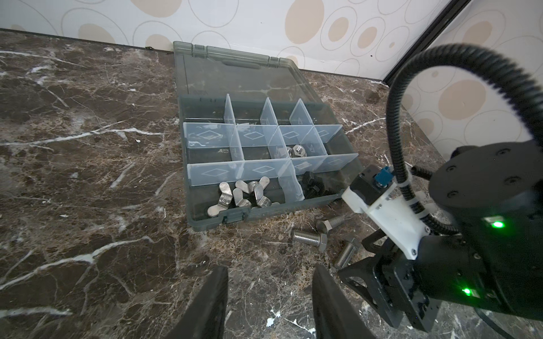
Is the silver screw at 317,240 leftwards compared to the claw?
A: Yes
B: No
B
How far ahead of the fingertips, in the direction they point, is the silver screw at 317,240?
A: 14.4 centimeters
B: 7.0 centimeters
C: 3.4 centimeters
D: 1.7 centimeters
A
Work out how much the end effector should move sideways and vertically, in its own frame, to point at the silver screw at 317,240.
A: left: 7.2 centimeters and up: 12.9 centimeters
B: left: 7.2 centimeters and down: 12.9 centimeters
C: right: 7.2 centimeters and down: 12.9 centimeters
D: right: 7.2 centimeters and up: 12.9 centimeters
C
